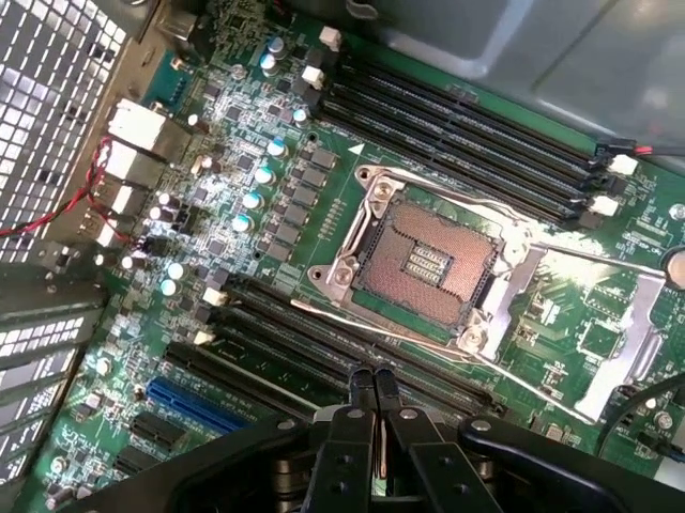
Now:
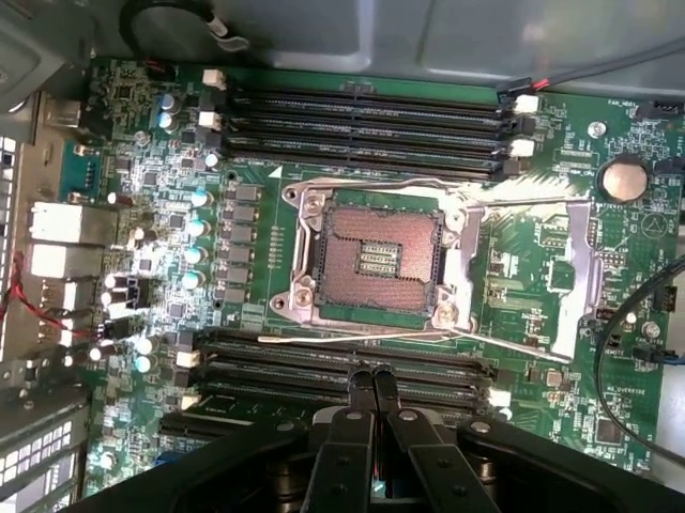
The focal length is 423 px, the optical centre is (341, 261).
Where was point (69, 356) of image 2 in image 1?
[101, 255]
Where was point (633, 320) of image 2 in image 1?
[651, 405]
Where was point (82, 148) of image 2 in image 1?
[179, 62]
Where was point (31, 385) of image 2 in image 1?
[60, 271]
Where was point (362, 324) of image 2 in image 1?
[389, 320]
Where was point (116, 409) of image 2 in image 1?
[126, 321]
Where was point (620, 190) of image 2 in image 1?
[681, 278]
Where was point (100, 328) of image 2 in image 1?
[141, 239]
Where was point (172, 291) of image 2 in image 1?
[218, 227]
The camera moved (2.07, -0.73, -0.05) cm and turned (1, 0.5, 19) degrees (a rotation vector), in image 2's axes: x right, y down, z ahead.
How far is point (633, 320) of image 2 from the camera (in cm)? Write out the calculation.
Same point in image 1: (651, 405)
Lens distortion: small
Without the rotation = (651, 405) rotated by (-1, -0.5, -19) degrees = (678, 304)
Shift in x = 678 - 633 = 45 px
Pixels from centre = 678 - 341 = 337 px
Depth = (focal length × move right - pixels from centre × move ahead) / shift = (423 × 2.07 - 337 × (-0.05)) / 45 = (875.61 - (-16.85)) / 45 = 892.46 / 45 = 19.8 cm
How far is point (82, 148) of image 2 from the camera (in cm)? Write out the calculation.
Same point in image 1: (179, 62)
Lens distortion: small
Without the rotation = (179, 62) rotated by (-1, -0.5, -19) degrees = (121, 134)
Shift in x = 121 - 82 = 39 px
Pixels from centre = 121 - 341 = -220 px
Depth = (focal length × move right - pixels from centre × move ahead) / shift = (423 × 2.07 - (-220) × (-0.05)) / 39 = (875.61 - 11) / 39 = 864.61 / 39 = 22.2 cm
